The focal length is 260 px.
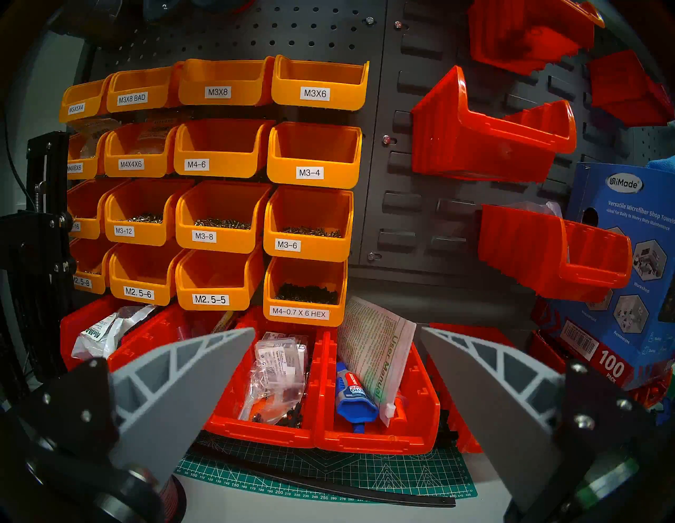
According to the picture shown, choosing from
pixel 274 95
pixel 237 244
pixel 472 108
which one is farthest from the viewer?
pixel 472 108

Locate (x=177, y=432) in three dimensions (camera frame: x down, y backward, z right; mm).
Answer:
(49, -64, -46)

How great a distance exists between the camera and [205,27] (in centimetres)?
27.6

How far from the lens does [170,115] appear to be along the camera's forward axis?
29.9 centimetres

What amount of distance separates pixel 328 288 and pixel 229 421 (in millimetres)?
193

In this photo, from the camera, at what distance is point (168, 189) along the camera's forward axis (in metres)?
0.317

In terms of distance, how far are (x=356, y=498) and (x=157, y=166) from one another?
16.58 inches

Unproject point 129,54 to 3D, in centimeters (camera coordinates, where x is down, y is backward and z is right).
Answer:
(-30.8, -28.0, -30.7)

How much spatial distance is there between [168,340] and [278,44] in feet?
1.286

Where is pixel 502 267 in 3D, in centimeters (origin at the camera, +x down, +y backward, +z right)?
(0.6, -27.7, 18.8)

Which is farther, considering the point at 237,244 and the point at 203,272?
the point at 203,272

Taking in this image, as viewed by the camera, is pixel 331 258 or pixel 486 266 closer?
pixel 331 258

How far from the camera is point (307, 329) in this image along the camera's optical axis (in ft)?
1.188

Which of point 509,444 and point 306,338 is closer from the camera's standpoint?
point 509,444

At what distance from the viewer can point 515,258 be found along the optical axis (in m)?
0.252

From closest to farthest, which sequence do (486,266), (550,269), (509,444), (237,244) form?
(509,444), (550,269), (237,244), (486,266)

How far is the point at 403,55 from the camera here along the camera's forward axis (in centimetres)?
28.5

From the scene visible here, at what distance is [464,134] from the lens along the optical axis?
173 mm

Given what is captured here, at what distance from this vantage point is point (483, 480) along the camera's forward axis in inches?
10.32

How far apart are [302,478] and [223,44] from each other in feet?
1.776

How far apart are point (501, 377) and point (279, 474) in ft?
1.009

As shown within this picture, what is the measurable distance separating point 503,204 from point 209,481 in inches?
19.63

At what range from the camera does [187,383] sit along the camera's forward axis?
0.068m
